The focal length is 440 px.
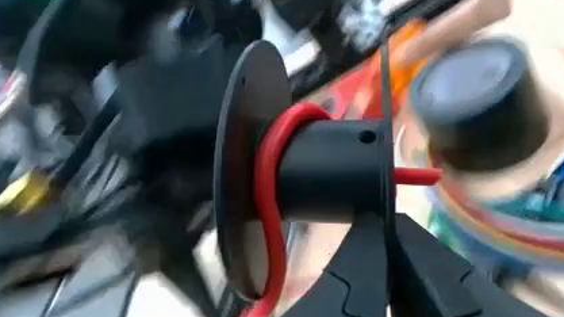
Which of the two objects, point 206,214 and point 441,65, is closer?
point 206,214

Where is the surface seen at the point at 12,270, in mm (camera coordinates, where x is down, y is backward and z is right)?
(48, -203, -114)

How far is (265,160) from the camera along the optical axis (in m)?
0.117

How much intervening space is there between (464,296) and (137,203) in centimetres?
17.7

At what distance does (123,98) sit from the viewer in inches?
7.59

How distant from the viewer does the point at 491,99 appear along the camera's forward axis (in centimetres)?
32.0

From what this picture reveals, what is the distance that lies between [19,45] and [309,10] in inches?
16.82

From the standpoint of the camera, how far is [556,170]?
306 mm

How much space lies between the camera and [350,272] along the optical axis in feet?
0.233

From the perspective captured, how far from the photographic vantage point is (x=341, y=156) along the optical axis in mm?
114

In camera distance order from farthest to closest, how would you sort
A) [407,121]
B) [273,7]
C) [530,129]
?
[273,7]
[407,121]
[530,129]

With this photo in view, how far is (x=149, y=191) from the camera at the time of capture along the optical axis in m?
0.214

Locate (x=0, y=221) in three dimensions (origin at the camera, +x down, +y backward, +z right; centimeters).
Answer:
(2.6, -19.9, -11.7)

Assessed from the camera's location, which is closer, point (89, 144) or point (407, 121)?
point (89, 144)

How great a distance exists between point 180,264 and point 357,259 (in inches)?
6.14

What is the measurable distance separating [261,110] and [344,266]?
0.218ft

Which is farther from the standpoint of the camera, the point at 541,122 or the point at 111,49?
the point at 541,122

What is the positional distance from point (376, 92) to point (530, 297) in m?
0.278

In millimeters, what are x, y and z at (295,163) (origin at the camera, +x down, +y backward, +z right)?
(1, -117, 4)

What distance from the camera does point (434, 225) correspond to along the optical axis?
0.350 metres

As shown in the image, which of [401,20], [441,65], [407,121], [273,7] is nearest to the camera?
[441,65]

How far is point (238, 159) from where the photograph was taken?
113mm

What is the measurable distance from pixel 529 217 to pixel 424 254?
268 mm
